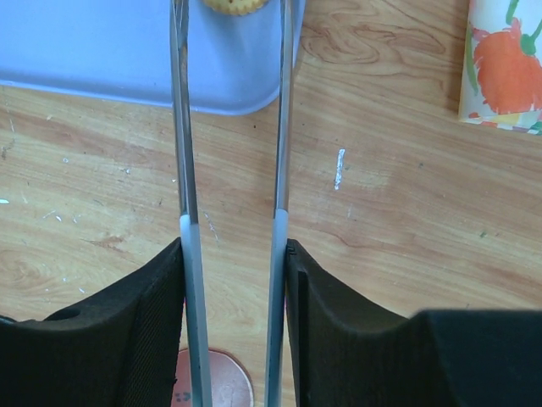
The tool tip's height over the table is 8.8 centimetres.
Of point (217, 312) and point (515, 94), point (217, 312) is lower.
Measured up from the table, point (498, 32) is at 3.1 centimetres.
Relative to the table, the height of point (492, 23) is 2.9 centimetres.
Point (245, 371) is 0.0 centimetres above the table.
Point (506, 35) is 3.2 centimetres above the table.
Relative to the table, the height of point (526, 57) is 3.4 centimetres.
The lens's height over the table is 22.4 centimetres.
